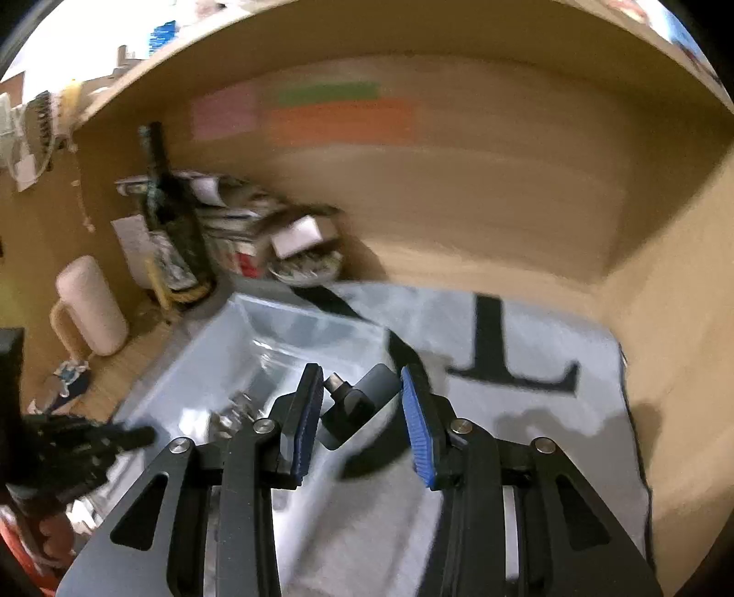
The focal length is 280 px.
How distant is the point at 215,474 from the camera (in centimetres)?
6.1

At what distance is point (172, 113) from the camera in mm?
363

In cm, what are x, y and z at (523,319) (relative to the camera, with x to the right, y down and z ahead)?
(22.0, 2.0, 33.6)

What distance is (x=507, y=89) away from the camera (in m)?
0.238

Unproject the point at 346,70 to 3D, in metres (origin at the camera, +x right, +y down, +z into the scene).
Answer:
(-0.018, -0.310, 0.281)

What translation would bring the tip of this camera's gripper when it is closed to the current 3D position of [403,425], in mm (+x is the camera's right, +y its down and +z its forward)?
(40, 77, 119)

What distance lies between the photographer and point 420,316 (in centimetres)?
36.2

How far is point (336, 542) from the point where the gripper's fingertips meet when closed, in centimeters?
15.2

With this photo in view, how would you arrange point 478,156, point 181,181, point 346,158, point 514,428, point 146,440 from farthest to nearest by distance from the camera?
point 346,158 > point 478,156 > point 181,181 > point 514,428 > point 146,440

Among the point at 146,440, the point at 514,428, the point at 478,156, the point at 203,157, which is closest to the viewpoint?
the point at 146,440

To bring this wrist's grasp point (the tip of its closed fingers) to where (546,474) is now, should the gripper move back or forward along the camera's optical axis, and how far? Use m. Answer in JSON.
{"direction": "back", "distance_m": 0.077}

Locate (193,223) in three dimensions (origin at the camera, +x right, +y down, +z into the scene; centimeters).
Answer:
(-21.6, -10.5, 31.1)

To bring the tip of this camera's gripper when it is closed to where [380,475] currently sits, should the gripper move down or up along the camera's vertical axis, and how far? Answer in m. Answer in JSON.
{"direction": "down", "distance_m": 0.108}

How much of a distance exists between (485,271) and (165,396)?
435 millimetres

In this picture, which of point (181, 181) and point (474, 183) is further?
point (474, 183)

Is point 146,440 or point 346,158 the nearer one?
point 146,440

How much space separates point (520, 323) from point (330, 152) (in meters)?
0.355

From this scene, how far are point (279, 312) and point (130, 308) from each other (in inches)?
14.73

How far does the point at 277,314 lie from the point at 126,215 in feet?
1.259

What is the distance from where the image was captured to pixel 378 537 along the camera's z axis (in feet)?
0.540

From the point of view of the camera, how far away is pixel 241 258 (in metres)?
0.380

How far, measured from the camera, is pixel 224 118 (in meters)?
0.359

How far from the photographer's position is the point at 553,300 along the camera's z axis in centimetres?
38.1

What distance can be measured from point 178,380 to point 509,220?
1.434 ft

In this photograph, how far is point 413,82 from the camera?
272 millimetres

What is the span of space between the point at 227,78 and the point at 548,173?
0.502 meters

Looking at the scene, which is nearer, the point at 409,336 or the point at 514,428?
the point at 514,428
